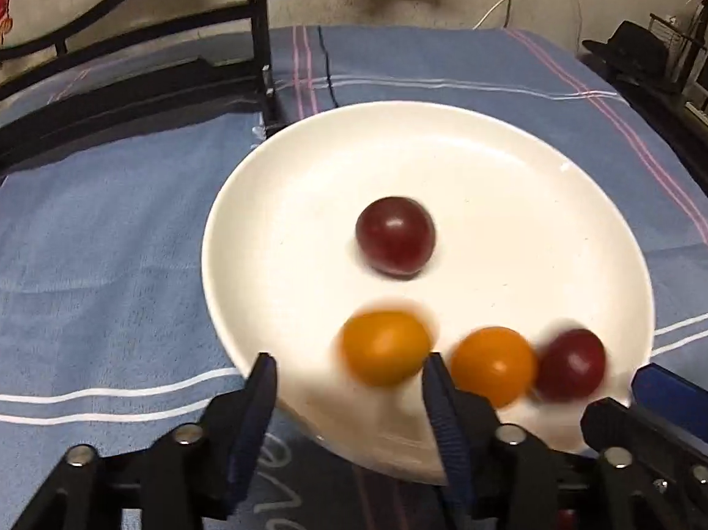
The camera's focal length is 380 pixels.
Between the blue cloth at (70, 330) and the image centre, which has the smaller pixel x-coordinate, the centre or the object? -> The object
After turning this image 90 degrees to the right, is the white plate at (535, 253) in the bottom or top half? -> Bottom
